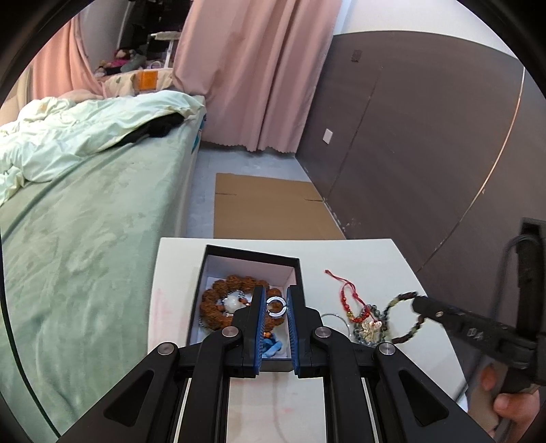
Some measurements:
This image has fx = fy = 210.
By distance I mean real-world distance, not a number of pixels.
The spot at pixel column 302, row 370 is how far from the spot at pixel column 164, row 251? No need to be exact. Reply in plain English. About 0.26 metres, straight-line.
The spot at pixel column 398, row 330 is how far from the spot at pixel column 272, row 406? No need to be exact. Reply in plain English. About 0.21 metres, straight-line.
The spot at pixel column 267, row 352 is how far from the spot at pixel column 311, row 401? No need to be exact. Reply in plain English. About 0.08 metres, straight-line.
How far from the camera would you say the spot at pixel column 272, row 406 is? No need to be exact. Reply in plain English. Roughly 0.16 metres.
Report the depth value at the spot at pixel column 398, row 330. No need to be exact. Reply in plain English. Its depth is about 0.25 metres.
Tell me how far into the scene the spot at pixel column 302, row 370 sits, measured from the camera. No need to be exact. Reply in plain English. 0.07 metres.
